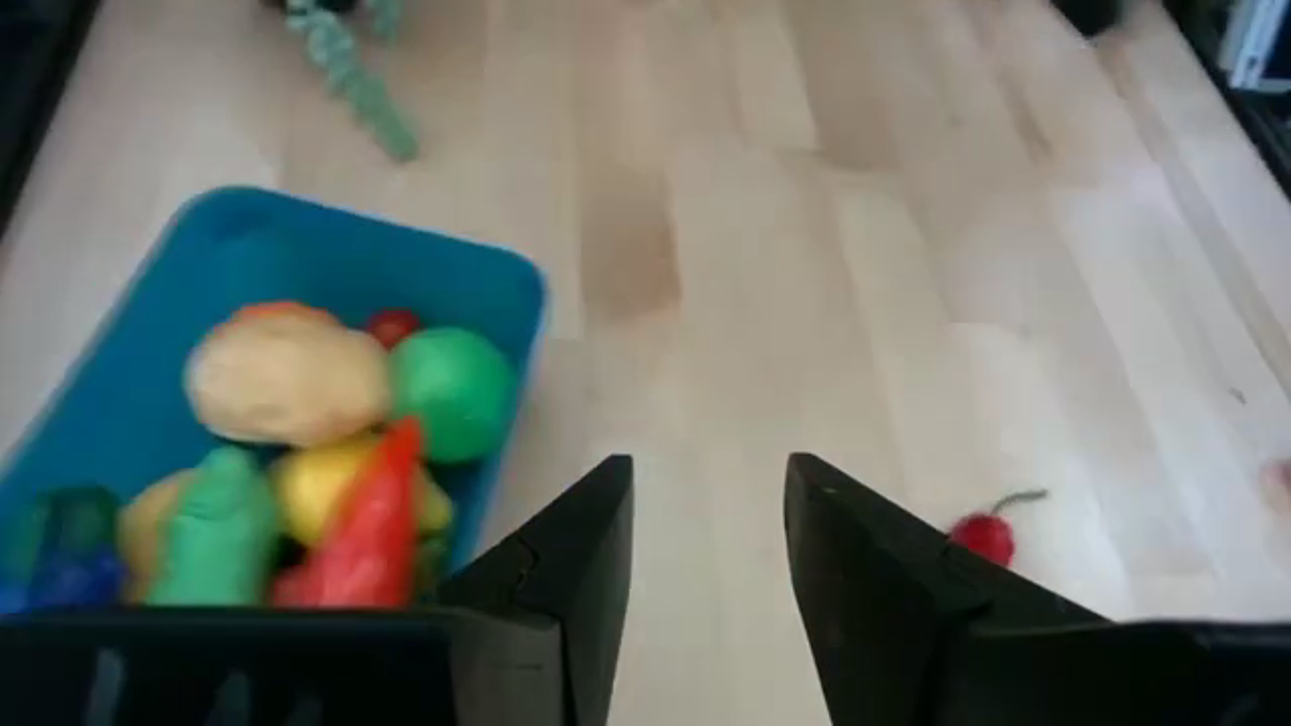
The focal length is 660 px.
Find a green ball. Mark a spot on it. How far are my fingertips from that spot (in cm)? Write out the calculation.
Where the fingertips would meet: at (712, 484), depth ≈ 11.0 cm
Green ball: at (454, 392), depth ≈ 22.5 cm
Forward = object depth - fingertip depth = 22.5 - 11.0 = 11.5 cm
Right of the fingertips ≈ -7.8 cm
Down from the fingertips ≈ -1.1 cm
Straight-line distance = sqrt(forward^2 + right^2 + down^2) = sqrt(11.5^2 + (-7.8)^2 + (-1.1)^2) = 13.9 cm
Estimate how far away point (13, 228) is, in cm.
27.2
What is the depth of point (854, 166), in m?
0.38
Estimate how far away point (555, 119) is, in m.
0.35
